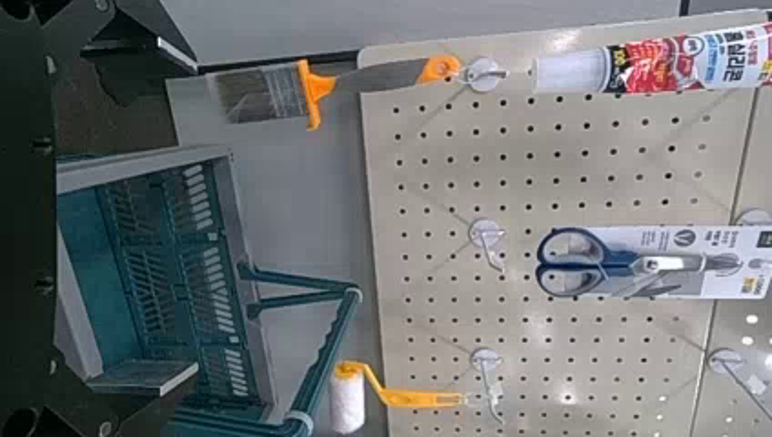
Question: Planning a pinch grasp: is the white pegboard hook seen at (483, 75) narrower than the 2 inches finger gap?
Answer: yes

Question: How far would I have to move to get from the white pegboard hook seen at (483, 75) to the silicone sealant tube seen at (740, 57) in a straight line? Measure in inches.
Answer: 8.0 inches

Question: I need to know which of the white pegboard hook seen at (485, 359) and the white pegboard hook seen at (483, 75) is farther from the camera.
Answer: the white pegboard hook seen at (485, 359)

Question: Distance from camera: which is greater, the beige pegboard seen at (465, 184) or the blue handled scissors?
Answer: the beige pegboard

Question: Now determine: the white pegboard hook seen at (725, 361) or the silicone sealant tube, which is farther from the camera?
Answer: the white pegboard hook

